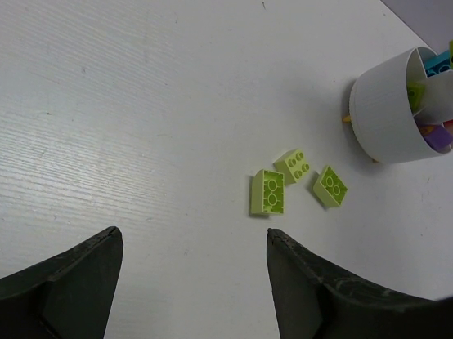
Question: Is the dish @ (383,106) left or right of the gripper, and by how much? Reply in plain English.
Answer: The lateral offset of the dish @ (383,106) from the gripper fingertips is 23.2 centimeters to the right.

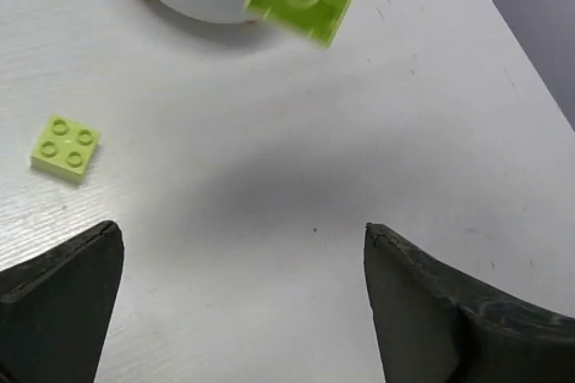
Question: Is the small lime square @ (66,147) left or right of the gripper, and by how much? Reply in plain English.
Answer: The lateral offset of the small lime square @ (66,147) from the gripper fingertips is 11.3 centimeters to the left.

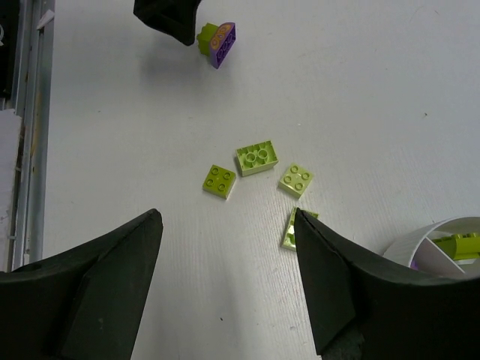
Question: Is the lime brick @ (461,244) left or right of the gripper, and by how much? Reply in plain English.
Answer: The lateral offset of the lime brick @ (461,244) from the gripper fingertips is 22.0 centimeters to the right.

